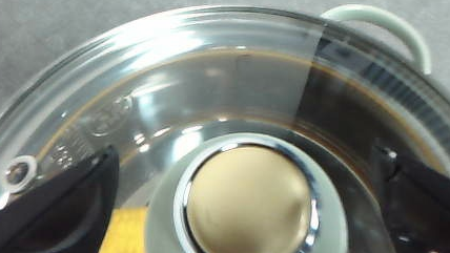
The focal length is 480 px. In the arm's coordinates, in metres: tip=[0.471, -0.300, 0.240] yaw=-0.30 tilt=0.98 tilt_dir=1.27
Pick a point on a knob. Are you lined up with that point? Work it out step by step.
Knob: pixel (248, 203)
Where the gripper would land if lowered straight down: (245, 189)
Offset right in the picture ≈ 0.001 m
Offset up in the picture ≈ -0.005 m
Picture right, in the arm's axes = (cos(yaw), sin(yaw)) = (cos(-0.30), sin(-0.30)) = (0.955, -0.296)
Picture up, in the arm's axes = (-sin(yaw), cos(yaw)) = (0.296, 0.955)
Move = offset right × picture right + offset up × picture up = 0.001 × (0.955, -0.296) + (-0.005) × (0.296, 0.955) = (-0.001, -0.005) m
Goal = tip + move = (0.471, -0.300) + (-0.001, -0.005) = (0.470, -0.305) m
Distance to move = √((-0.001)² + (-0.005)²) = 0.005 m
Lined up (within 0.02 m)? 0.005 < 0.02, so yes
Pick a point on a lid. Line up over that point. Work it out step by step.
Lid: pixel (217, 63)
Where the gripper would land if lowered straight down: (245, 189)
Offset right in the picture ≈ -0.015 m
Offset up in the picture ≈ 0.096 m
Picture right, in the arm's axes = (cos(yaw), sin(yaw)) = (cos(-0.30), sin(-0.30)) = (0.955, -0.296)
Picture up, in the arm's axes = (-sin(yaw), cos(yaw)) = (0.296, 0.955)
Move = offset right × picture right + offset up × picture up = -0.015 × (0.955, -0.296) + 0.096 × (0.296, 0.955) = (0.014, 0.096) m
Goal = tip + move = (0.471, -0.300) + (0.014, 0.096) = (0.485, -0.204) m
Distance to move = √(0.014² + 0.096²) = 0.097 m
Already lined up (within 0.02 m)? 0.097 ≥ 0.02, so no
